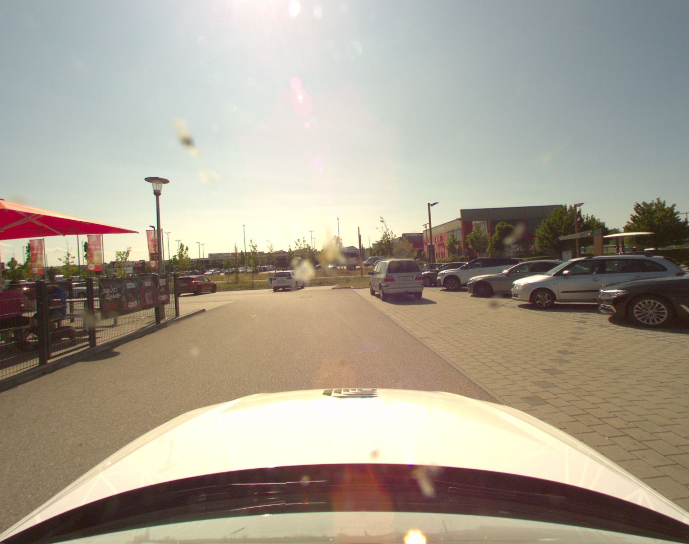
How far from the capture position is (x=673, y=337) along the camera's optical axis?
588 cm

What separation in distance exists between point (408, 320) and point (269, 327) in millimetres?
3721

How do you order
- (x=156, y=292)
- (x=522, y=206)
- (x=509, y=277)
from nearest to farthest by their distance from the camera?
(x=156, y=292)
(x=509, y=277)
(x=522, y=206)

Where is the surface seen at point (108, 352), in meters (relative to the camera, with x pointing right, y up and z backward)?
(-4.36, -1.47, -6.17)

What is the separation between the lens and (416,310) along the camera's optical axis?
10791mm

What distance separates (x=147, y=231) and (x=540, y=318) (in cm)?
3678

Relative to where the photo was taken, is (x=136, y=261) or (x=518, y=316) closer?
(x=518, y=316)

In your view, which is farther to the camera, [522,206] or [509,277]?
[522,206]

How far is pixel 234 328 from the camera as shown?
831 cm

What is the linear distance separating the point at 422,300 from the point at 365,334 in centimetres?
676

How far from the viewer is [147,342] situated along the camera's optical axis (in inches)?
275

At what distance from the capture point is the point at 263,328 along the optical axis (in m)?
8.16

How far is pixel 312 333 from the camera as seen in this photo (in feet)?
25.1

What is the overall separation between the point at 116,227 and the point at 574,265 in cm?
1268

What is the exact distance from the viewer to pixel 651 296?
6745 millimetres

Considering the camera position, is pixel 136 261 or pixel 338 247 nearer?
pixel 338 247

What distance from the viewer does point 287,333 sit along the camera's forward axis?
7547 millimetres

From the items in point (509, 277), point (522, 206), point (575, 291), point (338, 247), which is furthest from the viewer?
point (522, 206)

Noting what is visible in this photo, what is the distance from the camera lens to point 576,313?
865cm

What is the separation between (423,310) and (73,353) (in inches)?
339

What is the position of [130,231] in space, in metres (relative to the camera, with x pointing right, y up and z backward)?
(-6.07, 1.14, -9.40)

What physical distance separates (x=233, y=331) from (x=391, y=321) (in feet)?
13.2

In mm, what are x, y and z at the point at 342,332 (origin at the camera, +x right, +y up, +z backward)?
(-41, -1364, -7637)
